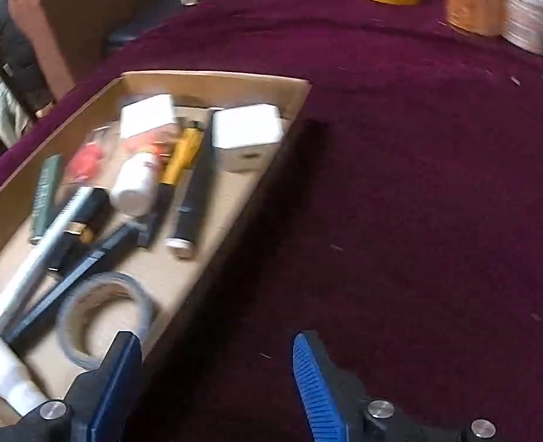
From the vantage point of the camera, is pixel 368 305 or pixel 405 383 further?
pixel 368 305

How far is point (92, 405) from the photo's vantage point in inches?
2.77

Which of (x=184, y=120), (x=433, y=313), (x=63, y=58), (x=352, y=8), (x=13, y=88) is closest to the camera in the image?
(x=433, y=313)

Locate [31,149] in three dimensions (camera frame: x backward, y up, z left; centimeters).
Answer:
(-33.4, 8.5, 26.2)

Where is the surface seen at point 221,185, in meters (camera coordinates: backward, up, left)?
(-0.248, 0.025, 0.034)

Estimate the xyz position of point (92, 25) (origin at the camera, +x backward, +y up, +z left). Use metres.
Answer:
(-1.134, 0.777, 0.653)

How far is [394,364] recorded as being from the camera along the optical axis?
6.28 inches

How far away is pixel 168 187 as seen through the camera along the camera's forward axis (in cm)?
24.4

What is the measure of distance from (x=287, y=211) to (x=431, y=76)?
22.7 centimetres

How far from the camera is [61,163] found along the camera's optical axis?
0.26 metres

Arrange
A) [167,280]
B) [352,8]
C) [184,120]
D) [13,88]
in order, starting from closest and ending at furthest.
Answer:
[167,280] < [184,120] < [352,8] < [13,88]

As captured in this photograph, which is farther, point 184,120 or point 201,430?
point 184,120

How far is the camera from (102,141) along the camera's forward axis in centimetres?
30.9

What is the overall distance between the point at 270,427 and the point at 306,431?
17mm

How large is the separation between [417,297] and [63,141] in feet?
1.02

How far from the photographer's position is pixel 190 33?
459mm

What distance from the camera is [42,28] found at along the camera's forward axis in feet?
3.19

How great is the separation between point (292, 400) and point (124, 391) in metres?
0.09

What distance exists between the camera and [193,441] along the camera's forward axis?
0.14 meters

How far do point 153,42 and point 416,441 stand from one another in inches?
21.22

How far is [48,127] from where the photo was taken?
35.8cm

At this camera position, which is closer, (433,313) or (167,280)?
(433,313)

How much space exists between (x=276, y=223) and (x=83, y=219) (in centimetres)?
13.0
